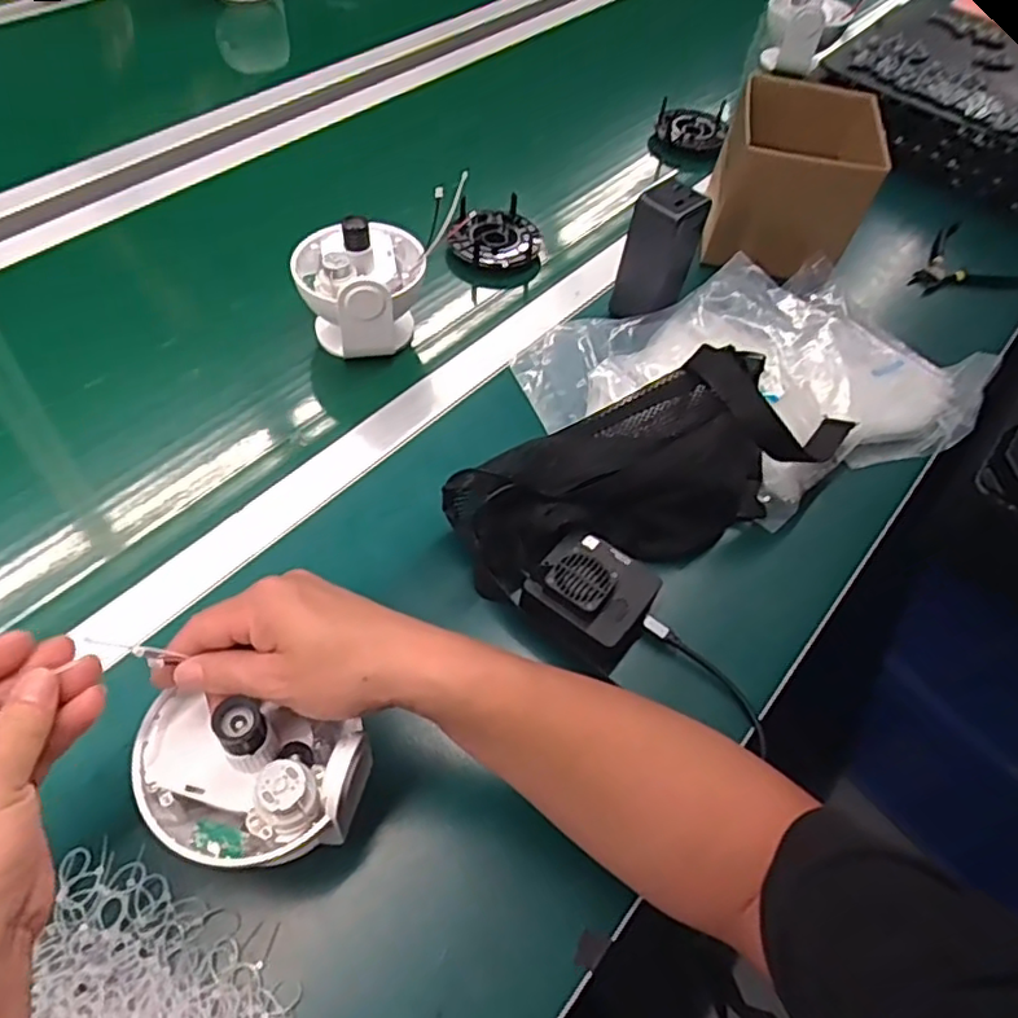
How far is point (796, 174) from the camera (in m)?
0.650
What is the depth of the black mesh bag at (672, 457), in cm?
56.2
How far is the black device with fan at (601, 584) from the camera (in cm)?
52.0
